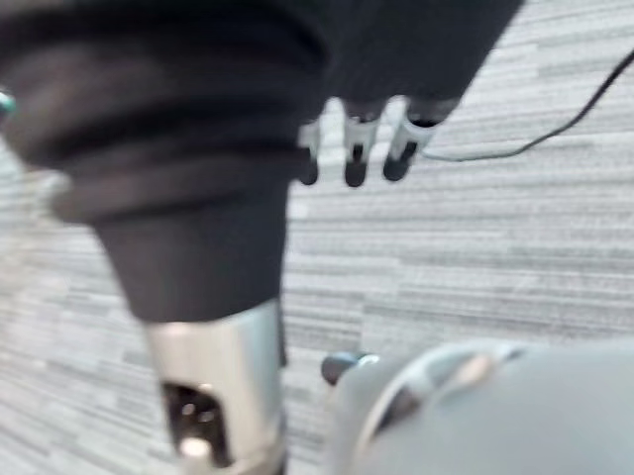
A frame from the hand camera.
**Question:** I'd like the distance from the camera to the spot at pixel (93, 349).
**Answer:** About 0.780 metres

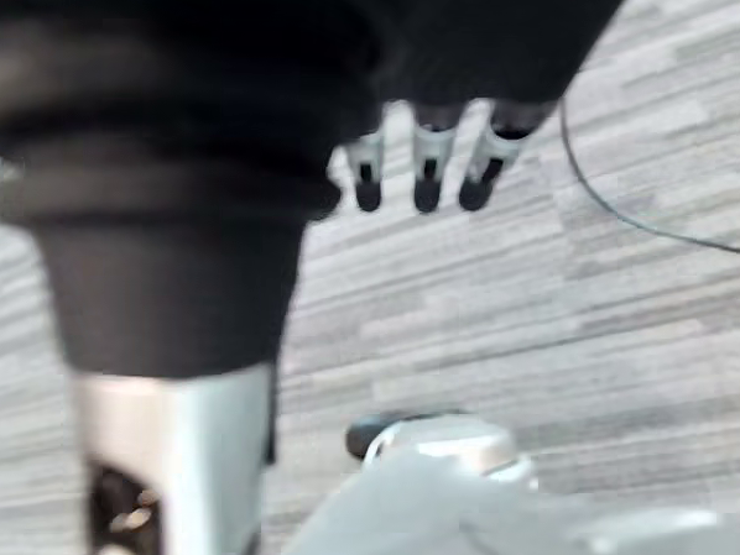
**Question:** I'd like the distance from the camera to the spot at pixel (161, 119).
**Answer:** About 0.065 metres

